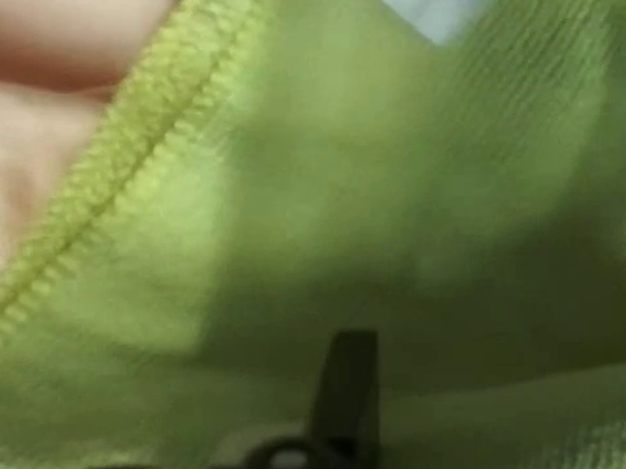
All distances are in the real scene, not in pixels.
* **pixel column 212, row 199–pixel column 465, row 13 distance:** 5.5 cm
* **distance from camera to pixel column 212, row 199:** 17.1 cm
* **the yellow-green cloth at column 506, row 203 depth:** 17.4 cm
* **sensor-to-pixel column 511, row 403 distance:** 15.3 cm
